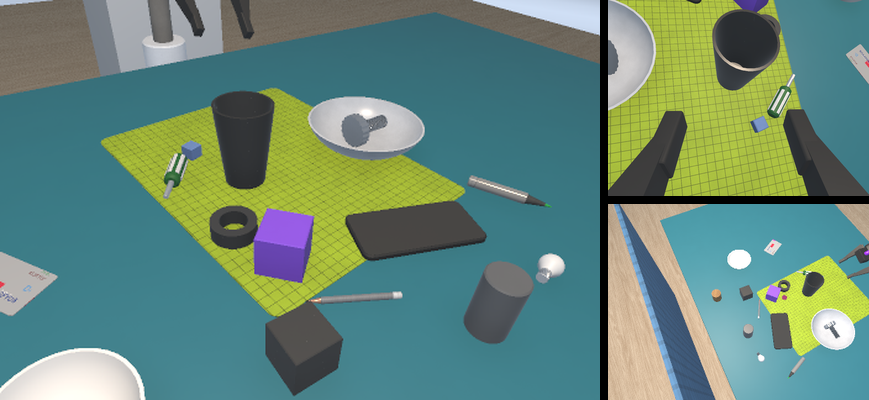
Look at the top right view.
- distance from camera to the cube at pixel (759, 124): 242 millimeters
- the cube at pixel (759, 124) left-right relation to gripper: right
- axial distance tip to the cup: 164 millimeters
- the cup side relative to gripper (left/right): right
